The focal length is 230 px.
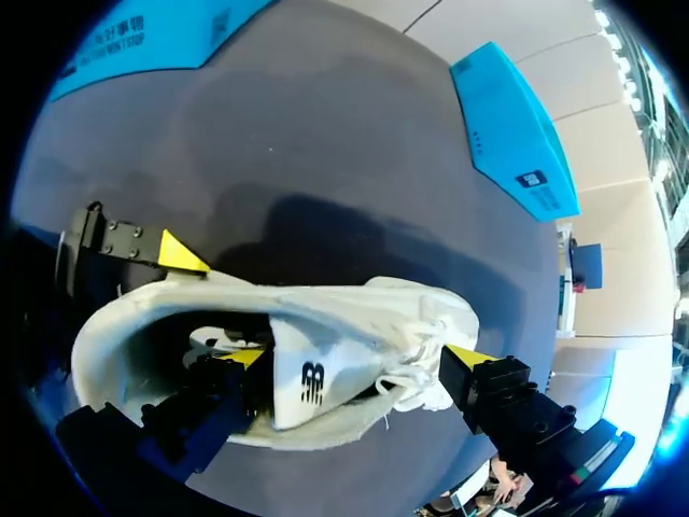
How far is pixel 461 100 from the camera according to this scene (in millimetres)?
330

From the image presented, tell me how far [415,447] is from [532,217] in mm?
572

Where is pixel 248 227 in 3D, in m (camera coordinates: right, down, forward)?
(-0.086, -0.028, 0.157)

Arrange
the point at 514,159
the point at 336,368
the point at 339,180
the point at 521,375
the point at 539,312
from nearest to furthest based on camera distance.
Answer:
the point at 521,375 → the point at 336,368 → the point at 339,180 → the point at 514,159 → the point at 539,312

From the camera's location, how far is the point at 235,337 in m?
0.112

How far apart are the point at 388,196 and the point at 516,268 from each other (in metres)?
0.323

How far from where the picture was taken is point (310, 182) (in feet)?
0.604

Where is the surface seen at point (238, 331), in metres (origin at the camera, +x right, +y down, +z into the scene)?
(-0.070, 0.038, 0.114)

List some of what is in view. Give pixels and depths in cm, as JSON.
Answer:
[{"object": "tongue", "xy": [307, 377], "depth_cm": 8.7}]

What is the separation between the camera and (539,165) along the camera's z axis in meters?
0.256

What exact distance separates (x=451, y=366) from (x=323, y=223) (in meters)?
0.146

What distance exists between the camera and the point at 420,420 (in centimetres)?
22.9

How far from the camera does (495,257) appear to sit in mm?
325

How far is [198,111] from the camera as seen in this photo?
0.431 ft

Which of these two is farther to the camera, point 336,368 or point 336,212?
point 336,212

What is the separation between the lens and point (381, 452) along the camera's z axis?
7.87 inches

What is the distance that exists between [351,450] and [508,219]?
45.2 centimetres

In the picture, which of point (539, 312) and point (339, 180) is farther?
point (539, 312)
